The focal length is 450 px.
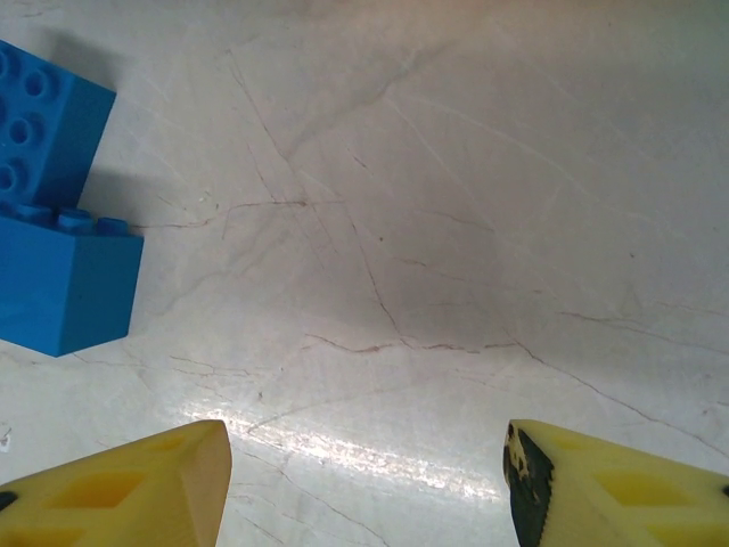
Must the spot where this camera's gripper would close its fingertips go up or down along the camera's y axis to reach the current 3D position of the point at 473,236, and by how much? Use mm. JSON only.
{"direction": "up", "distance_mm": 47}

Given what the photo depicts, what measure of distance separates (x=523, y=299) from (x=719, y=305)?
54mm

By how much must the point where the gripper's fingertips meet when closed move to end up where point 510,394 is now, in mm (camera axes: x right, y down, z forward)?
(47, 3, 49)

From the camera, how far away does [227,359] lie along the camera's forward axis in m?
0.160

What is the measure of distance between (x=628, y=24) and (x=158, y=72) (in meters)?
0.151

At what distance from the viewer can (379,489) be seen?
152 millimetres

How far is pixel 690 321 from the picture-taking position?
13.0 cm

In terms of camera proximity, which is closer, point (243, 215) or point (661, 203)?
point (661, 203)

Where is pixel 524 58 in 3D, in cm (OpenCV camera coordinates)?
(5.0, -6.5, 13.3)

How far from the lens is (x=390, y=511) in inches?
5.99

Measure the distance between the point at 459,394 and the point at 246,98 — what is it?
12.1 centimetres

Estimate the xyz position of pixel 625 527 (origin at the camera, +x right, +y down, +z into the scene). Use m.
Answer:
(0.033, 0.031, 0.055)

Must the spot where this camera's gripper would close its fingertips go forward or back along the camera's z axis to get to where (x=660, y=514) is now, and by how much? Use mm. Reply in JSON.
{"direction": "back", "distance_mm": 35}

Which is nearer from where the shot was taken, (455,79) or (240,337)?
(455,79)

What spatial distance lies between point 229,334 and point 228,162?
0.197 ft

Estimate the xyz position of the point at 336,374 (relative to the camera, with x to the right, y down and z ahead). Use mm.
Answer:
(-8, 34, 152)

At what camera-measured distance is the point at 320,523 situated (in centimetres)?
15.7

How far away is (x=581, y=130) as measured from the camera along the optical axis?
5.18 inches

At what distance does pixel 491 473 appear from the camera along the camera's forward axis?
0.144 m

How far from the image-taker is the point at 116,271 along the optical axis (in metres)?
0.152

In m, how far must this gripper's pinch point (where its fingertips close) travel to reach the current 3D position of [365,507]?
0.076

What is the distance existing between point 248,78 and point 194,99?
21 mm

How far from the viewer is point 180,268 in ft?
0.527

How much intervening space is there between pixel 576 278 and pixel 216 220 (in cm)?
11.9

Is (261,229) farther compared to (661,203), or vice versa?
(261,229)
